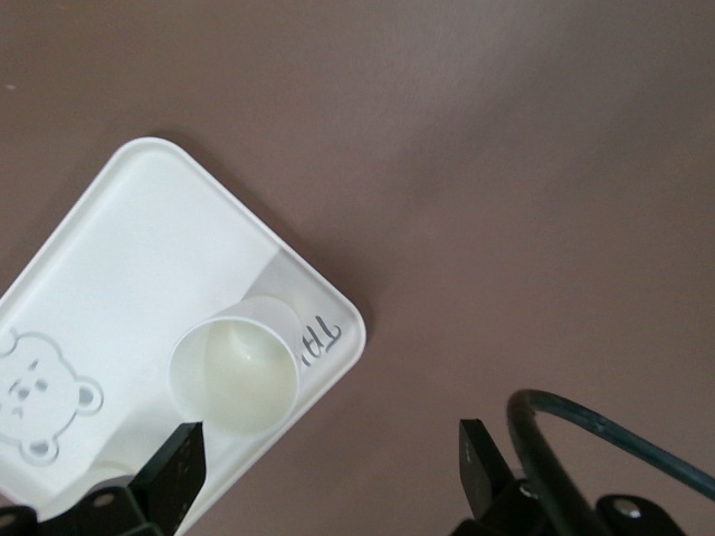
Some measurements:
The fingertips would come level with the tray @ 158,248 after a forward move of 6.3in.
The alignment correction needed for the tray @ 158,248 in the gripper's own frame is 5.3in left and 2.3in up.
